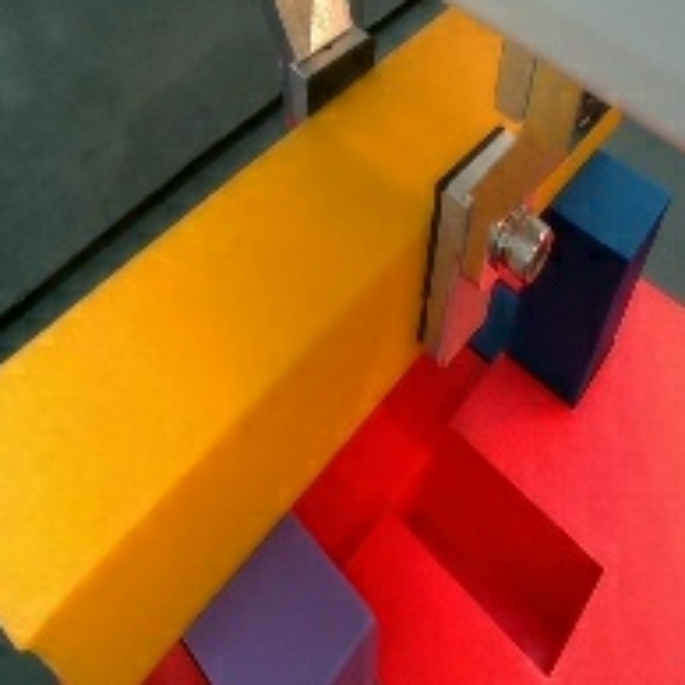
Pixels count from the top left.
The range from the camera to the point at column 199, row 263 is 0.11 m.
From the point at column 72, row 577 to the point at column 284, row 464 it is 0.04 m.
Between the point at column 157, row 65 and the point at column 319, row 287, the one lying at greater depth is the point at column 157, row 65.
The point at column 72, row 577 is at a depth of 0.08 m.
The point at column 407, row 241 has a depth from the camera of 0.11 m.
The 3D distance between the point at column 407, row 241 and the point at column 319, row 287 comes to 0.02 m.
In the real scene, the point at column 79, row 570 and the point at column 199, row 263 are separated by 0.05 m, point to point.
The range from the camera to the point at column 284, row 464 is 0.11 m.
